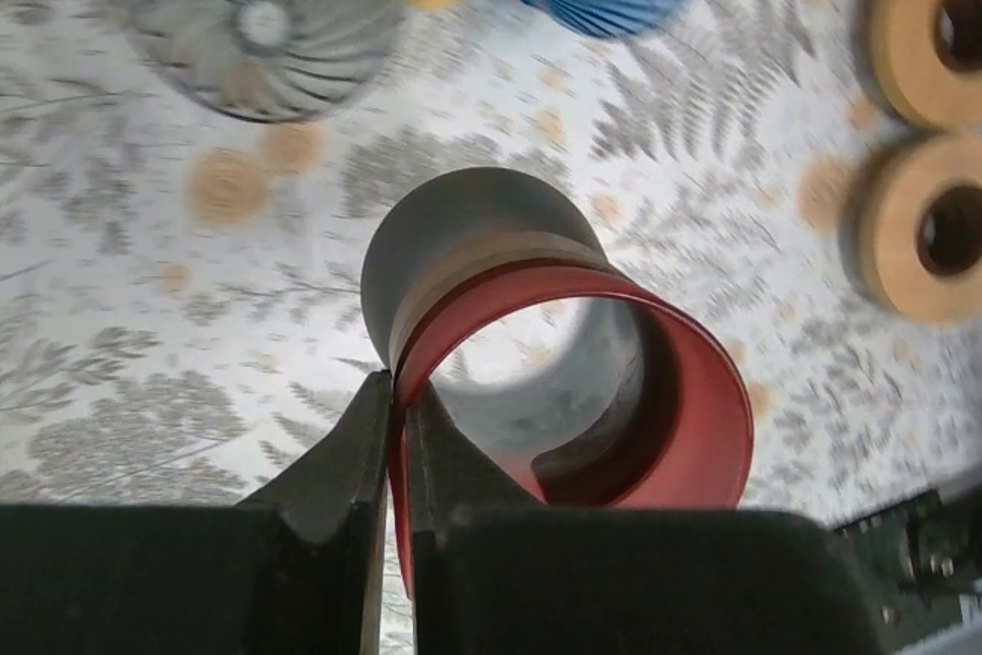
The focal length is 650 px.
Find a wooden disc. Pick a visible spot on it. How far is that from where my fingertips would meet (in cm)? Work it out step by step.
Where the fingertips would meet: pixel (400, 383), depth ~ 14.9 cm
Wooden disc: pixel (948, 212), depth ~ 41.4 cm
Ahead = object depth - fingertip depth = 41.4 - 14.9 = 26.5 cm
Right of the fingertips ~ 35.2 cm
Down from the fingertips ~ -7.7 cm
Distance = sqrt(ahead**2 + right**2 + down**2) = sqrt(26.5**2 + 35.2**2 + (-7.7)**2) = 44.7 cm
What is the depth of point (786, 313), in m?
0.417
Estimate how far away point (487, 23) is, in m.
0.342
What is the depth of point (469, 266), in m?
0.145
